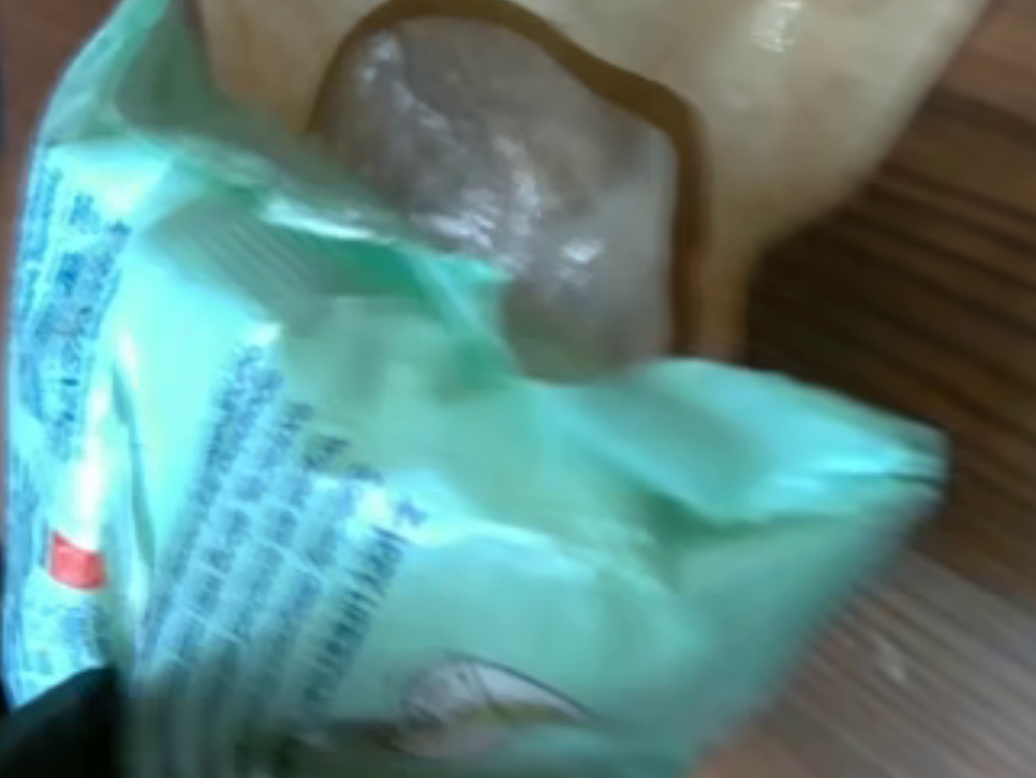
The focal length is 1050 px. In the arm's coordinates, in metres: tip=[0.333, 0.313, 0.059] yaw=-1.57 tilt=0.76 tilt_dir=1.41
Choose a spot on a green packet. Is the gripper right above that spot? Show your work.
Green packet: pixel (442, 580)
Where the gripper would land: (635, 728)
Gap right in the image ~ 0.000 m
Gap up in the image ~ 0.025 m
Image right, in the arm's axes = (cos(yaw), sin(yaw)) = (cos(-1.57), sin(-1.57)) = (0.001, -1.000)
Image up, in the arm's axes = (-sin(yaw), cos(yaw)) = (1.000, 0.001)
Move = gap right * image right + gap up * image up = 0.000 * (0.001, -1.000) + 0.025 * (1.000, 0.001) = (0.025, 0.000) m
New position = tip + move = (0.333, 0.313) + (0.025, 0.000) = (0.358, 0.313) m
Distance to move = sqrt(0.025**2 + 0.000**2) = 0.025 m
Lined up (within 0.02 m)? 0.025 >= 0.02, so no
